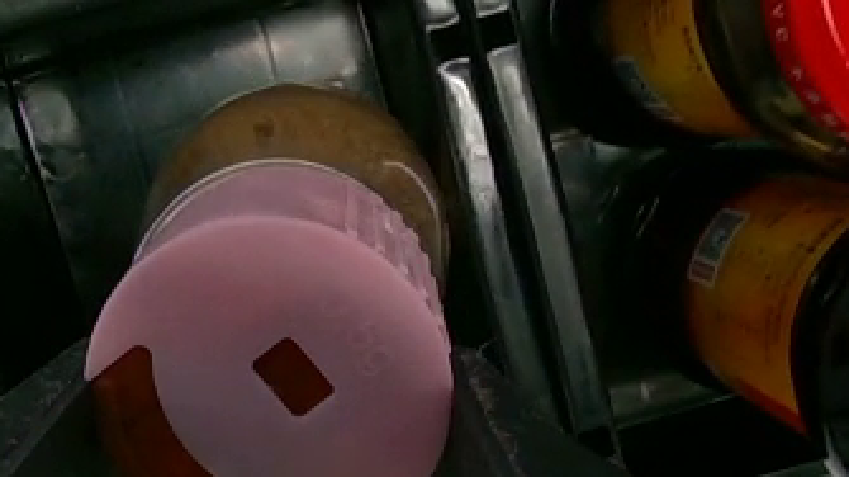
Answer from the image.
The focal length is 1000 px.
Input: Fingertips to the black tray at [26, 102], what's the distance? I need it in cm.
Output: 15.3 centimeters
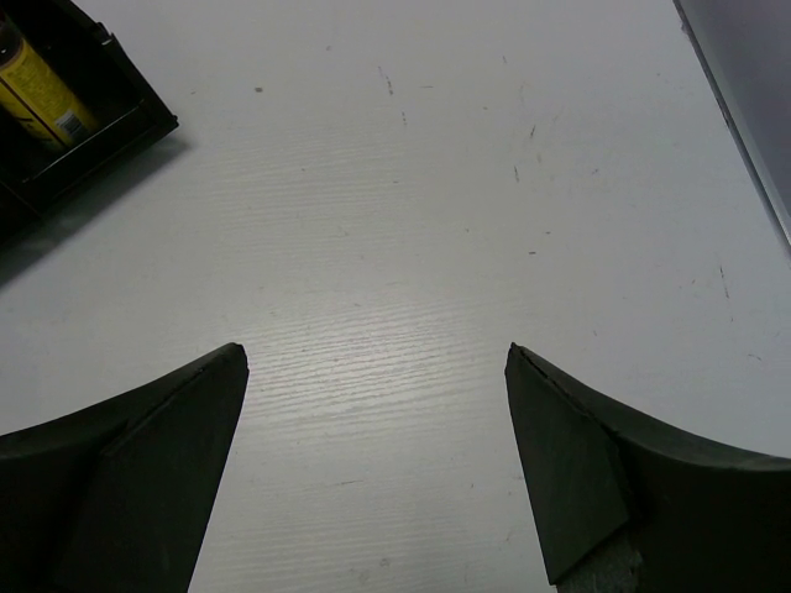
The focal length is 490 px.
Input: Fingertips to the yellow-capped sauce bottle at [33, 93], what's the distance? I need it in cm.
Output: 32.8 centimeters
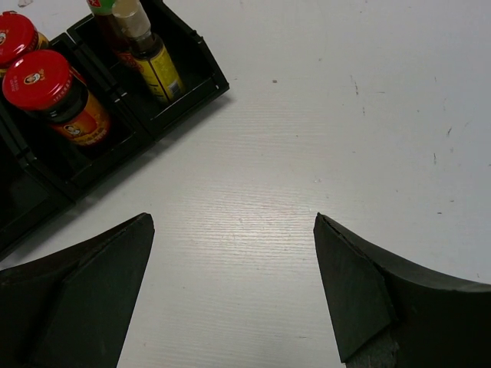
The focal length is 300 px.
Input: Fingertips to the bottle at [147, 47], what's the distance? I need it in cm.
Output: 25.6 centimeters
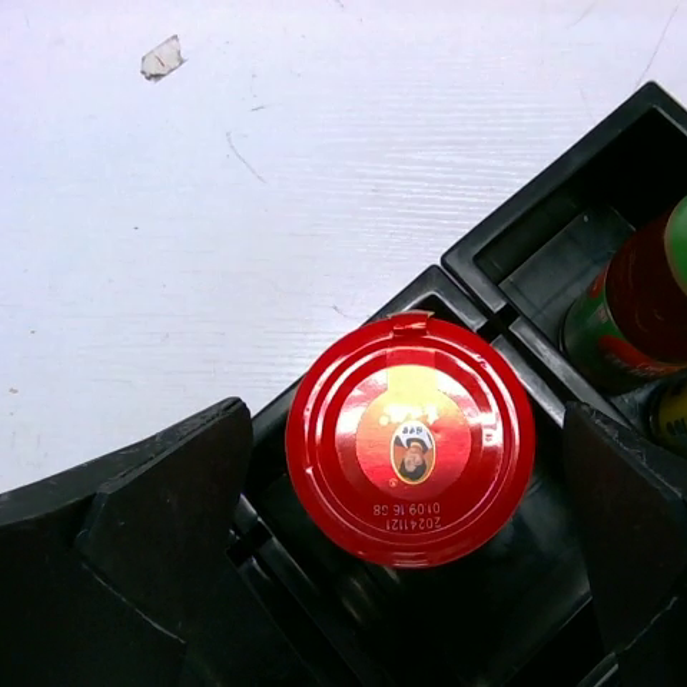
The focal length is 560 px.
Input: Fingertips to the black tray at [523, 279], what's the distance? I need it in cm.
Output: 16.6 centimeters
